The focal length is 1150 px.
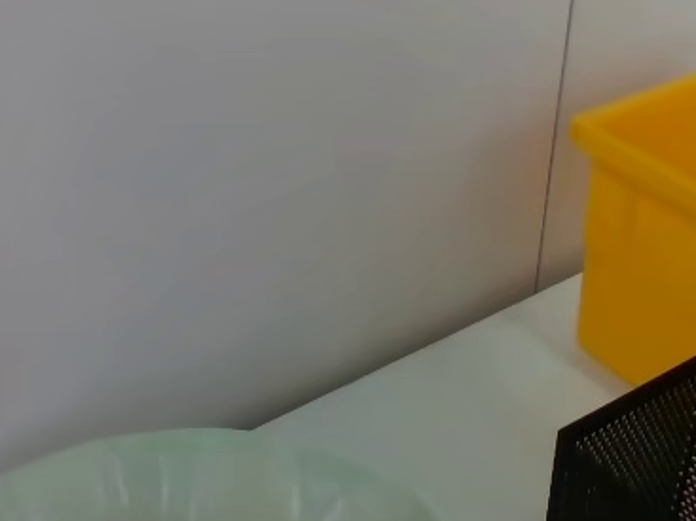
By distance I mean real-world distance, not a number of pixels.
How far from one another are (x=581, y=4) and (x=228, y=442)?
246mm

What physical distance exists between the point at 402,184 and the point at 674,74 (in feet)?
0.55

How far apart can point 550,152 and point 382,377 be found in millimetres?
133

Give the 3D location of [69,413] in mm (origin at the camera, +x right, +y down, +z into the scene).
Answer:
(-109, 60, 447)

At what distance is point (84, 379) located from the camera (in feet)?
1.46

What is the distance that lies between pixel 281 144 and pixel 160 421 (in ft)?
0.42

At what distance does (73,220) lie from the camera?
40.6 centimetres

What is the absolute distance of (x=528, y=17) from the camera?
49.5 centimetres

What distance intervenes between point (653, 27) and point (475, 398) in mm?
192

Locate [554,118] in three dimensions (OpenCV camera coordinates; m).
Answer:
(0.095, -0.065, 0.541)

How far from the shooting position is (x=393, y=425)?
50.5cm

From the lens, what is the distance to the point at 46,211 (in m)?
0.40

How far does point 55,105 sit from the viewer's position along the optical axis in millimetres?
380

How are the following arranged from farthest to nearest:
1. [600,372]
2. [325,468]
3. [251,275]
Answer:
[600,372]
[251,275]
[325,468]

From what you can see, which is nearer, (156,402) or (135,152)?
(135,152)

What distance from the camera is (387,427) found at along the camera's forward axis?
505 mm

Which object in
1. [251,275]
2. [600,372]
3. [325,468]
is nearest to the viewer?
[325,468]

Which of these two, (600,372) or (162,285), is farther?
(600,372)

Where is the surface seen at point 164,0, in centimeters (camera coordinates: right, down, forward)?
(-6.0, -8.5, 38.6)

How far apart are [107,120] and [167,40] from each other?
0.03 metres

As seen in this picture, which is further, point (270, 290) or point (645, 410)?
point (270, 290)

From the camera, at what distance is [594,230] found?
498 millimetres

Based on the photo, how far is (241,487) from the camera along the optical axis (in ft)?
1.36
